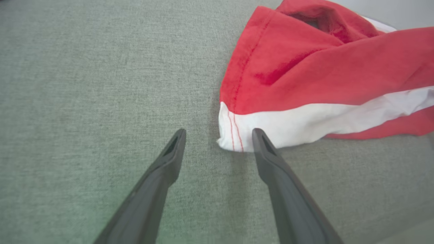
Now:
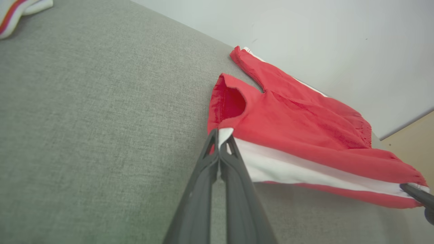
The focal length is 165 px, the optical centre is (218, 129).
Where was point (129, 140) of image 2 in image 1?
[129, 45]
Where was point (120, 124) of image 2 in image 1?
[119, 35]
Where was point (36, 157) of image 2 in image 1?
[54, 63]
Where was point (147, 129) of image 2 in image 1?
[144, 37]
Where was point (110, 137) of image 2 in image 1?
[111, 44]
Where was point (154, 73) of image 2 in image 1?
out of view
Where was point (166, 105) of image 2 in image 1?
[160, 19]
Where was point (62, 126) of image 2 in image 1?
[71, 41]
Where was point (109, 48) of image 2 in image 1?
out of view
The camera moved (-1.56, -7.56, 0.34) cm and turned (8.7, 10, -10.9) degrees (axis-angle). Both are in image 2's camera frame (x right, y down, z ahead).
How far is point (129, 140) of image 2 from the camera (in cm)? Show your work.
In image 1: (129, 45)
Lens distortion: small
Without the rotation = (129, 45) rotated by (-8.7, -10, 10.9) degrees = (113, 49)
Parallax in y = 49 - 140 = -91 px
Pixels from centre = 49 - 129 = -80 px
Depth = (focal length * move down - pixels from centre * move ahead) / parallax = (165 * (-7.56) - (-80) * 0.34) / (-91) = (-1247.4 - (-27.2)) / (-91) = -1220.2 / (-91) = 13.4 cm
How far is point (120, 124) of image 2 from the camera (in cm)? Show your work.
In image 1: (119, 35)
Lens distortion: small
Without the rotation = (119, 35) rotated by (-8.7, -10, 10.9) degrees = (105, 37)
Parallax in y = 37 - 124 = -87 px
Pixels from centre = 37 - 129 = -92 px
Depth = (focal length * move down - pixels from centre * move ahead) / parallax = (165 * (-7.56) - (-92) * 0.34) / (-87) = (-1247.4 - (-31.28)) / (-87) = -1216.12 / (-87) = 14.0 cm
